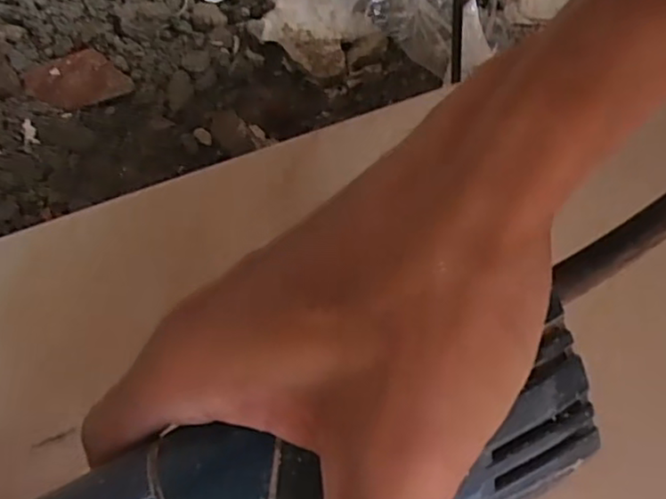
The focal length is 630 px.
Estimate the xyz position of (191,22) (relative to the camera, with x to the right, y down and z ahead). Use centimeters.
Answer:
(-9.1, -14.6, 40.9)

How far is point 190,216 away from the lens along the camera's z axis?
0.927 feet

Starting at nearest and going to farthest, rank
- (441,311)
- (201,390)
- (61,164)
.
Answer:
(441,311) → (201,390) → (61,164)

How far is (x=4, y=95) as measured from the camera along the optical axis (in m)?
0.39

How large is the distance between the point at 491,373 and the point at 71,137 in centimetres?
32.7

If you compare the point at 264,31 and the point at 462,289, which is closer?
the point at 462,289

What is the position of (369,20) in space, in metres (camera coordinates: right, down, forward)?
(0.023, -0.147, 0.406)

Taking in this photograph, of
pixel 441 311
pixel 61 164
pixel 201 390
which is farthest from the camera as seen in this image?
pixel 61 164

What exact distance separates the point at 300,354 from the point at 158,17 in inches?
12.96

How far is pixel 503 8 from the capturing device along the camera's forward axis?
428mm

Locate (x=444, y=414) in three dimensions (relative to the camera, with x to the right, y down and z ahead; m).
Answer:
(0.023, 0.034, 0.129)

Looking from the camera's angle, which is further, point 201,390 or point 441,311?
point 201,390

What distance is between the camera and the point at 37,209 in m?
0.36

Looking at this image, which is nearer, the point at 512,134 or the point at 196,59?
the point at 512,134

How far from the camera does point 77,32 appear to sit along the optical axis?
403 millimetres

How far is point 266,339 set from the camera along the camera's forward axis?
14.5 cm

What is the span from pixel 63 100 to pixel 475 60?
0.851 feet

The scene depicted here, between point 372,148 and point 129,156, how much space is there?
0.17m

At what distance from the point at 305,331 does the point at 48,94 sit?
0.32 m

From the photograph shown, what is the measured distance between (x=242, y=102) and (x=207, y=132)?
2.9cm

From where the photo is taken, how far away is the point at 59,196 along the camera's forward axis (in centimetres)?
36.8

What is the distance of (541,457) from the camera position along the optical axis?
15.6 cm

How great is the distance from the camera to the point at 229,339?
148 mm
